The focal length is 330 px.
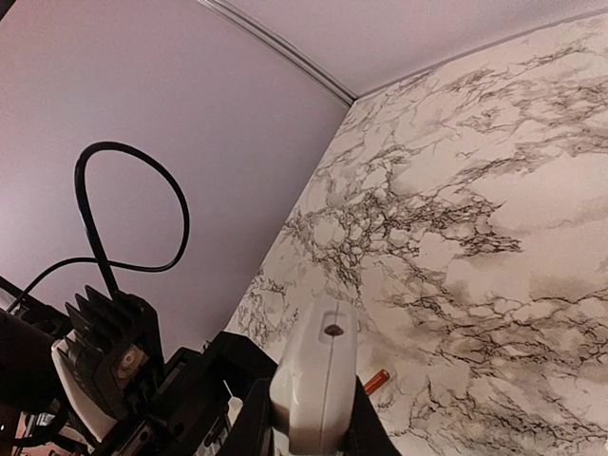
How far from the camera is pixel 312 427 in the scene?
63 mm

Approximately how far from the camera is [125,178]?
26.00 inches

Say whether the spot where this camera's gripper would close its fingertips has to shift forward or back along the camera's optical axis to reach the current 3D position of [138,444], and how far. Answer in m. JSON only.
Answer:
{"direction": "forward", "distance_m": 0.030}

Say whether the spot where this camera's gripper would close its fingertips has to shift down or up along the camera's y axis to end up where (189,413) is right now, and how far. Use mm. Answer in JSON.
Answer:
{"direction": "down", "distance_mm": 46}

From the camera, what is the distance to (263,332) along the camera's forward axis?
0.54 m

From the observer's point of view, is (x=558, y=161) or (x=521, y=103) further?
(x=521, y=103)

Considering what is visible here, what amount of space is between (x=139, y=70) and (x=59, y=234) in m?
0.42

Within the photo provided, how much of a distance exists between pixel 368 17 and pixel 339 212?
380 mm

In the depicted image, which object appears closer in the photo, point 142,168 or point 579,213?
point 579,213

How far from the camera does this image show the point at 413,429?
0.731 ft

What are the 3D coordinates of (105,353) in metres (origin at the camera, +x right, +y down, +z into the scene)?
(-0.062, 0.041, 0.088)

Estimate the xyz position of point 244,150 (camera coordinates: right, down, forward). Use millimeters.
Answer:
(-123, -178, 757)

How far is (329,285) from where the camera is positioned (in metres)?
0.45

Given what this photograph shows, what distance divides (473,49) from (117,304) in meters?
0.57

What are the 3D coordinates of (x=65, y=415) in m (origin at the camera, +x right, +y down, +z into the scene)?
(-0.146, 0.120, 0.146)

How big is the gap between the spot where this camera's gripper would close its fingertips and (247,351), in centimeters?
8.5

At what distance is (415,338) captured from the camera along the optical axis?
278mm

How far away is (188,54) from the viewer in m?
0.69

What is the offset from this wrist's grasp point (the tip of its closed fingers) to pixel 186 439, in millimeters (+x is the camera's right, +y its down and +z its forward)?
(-63, 67, 54)

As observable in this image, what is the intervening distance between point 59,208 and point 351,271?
2.107 ft

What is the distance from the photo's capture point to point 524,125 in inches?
10.89

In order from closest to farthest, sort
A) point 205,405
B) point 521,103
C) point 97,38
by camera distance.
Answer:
point 205,405 → point 521,103 → point 97,38

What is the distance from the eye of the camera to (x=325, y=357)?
72 millimetres

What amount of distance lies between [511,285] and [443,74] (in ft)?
1.29

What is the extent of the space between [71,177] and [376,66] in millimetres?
726

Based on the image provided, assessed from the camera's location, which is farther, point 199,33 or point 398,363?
point 199,33

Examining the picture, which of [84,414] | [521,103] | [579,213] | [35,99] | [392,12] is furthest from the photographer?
[35,99]
